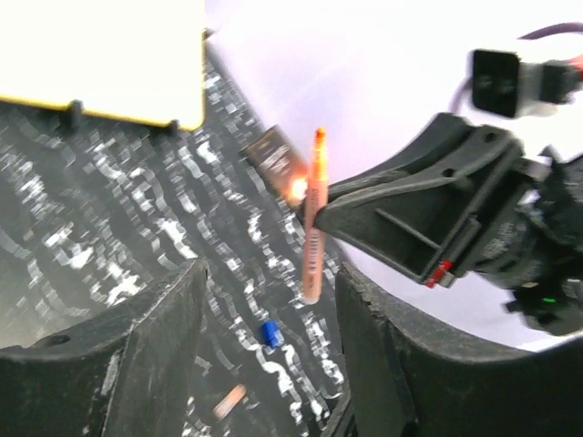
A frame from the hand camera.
How long is a straight line from the fingertips to the orange pen located at (316, 200)? Tell me briefly.
Answer:
7.1 cm from the fingertips.
